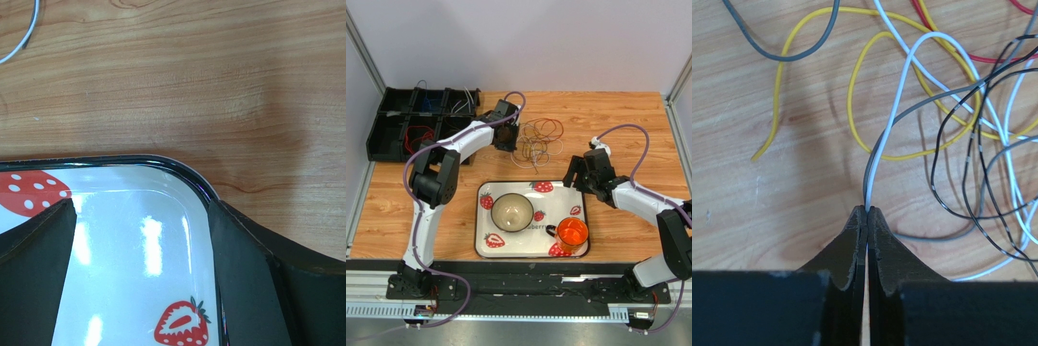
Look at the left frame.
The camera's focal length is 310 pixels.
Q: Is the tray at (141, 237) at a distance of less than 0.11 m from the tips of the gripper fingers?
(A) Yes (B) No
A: (A) Yes
